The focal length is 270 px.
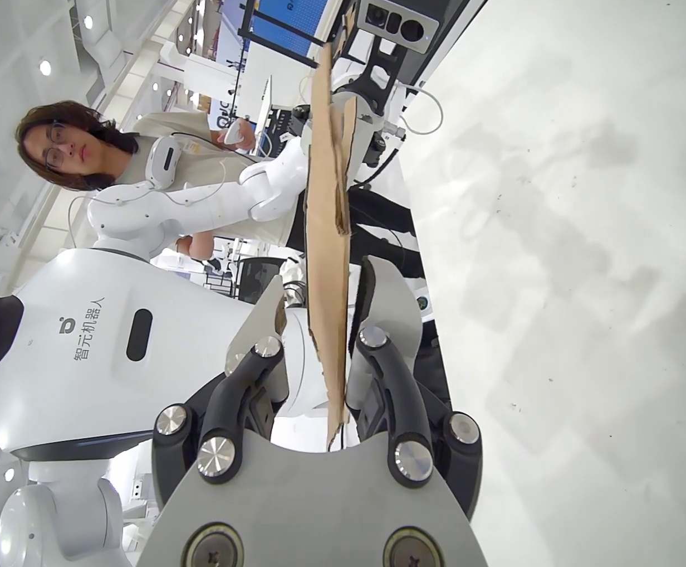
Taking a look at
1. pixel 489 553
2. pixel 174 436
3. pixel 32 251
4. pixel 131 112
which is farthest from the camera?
pixel 131 112

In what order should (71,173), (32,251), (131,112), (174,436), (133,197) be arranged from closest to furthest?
(174,436), (133,197), (71,173), (32,251), (131,112)

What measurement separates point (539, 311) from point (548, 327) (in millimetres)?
20

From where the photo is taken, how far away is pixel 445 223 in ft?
1.542

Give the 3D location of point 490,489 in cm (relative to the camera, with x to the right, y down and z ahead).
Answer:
(18.6, 26.3, 34.1)

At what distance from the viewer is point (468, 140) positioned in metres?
0.442

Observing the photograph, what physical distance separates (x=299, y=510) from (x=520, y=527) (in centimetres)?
40.1

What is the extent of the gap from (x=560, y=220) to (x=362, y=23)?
0.969ft

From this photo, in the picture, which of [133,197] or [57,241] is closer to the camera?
[133,197]

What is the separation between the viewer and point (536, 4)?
341 mm

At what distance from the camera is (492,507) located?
1.094 ft

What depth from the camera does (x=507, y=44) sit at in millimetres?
385

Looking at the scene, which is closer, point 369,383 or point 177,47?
point 369,383

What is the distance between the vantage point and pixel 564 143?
0.310 m

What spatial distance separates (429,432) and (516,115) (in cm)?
46.6

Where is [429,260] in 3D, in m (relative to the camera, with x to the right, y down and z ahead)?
(0.152, -0.041, 0.497)

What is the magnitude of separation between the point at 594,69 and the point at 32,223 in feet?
17.119

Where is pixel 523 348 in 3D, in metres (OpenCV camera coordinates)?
(0.218, 0.080, 0.332)

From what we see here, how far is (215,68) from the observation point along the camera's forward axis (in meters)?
3.902

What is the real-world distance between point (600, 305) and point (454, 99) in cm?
42.0

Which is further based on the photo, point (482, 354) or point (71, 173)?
point (71, 173)

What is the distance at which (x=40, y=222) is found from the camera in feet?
10.241

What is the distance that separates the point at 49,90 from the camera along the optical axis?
9.781ft
